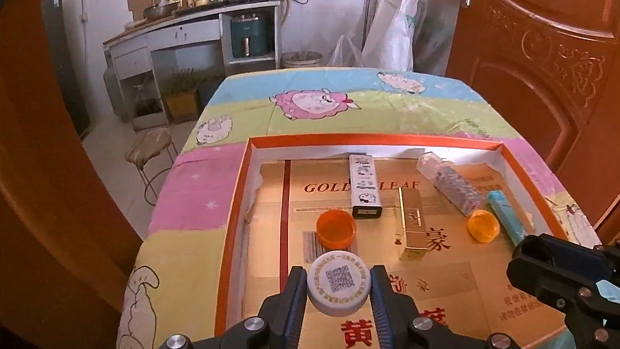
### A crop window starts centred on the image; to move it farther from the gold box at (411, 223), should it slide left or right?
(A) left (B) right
A

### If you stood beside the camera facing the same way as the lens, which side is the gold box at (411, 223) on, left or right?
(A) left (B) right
B

